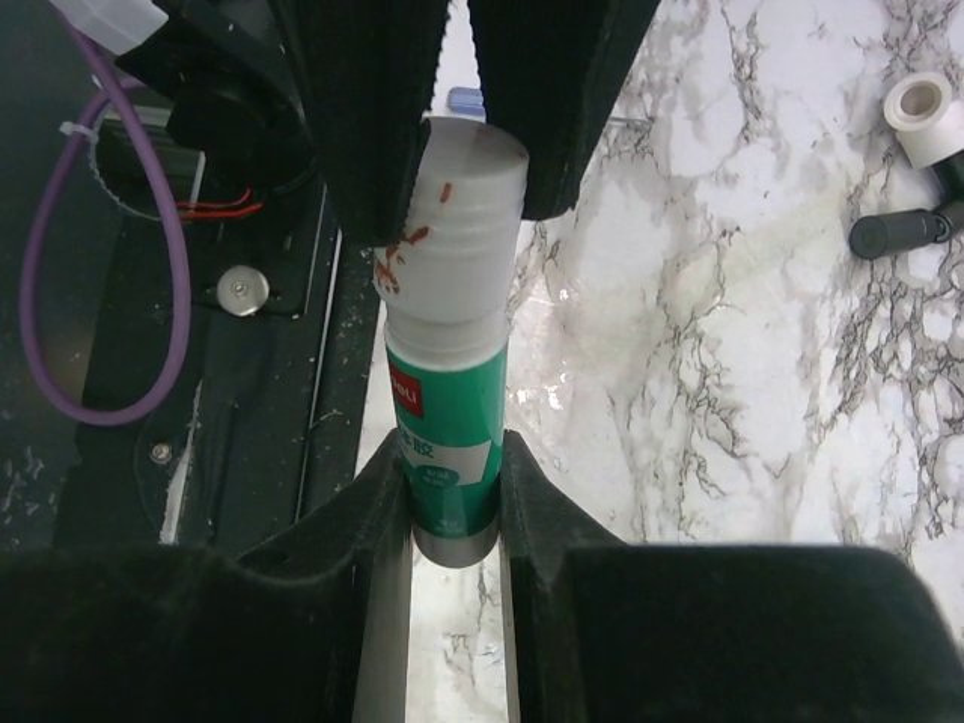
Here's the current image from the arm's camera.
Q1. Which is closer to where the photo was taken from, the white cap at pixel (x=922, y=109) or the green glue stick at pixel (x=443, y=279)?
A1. green glue stick

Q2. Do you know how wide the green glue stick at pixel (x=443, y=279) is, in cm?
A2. 2

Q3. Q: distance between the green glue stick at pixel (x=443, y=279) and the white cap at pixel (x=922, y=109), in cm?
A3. 44

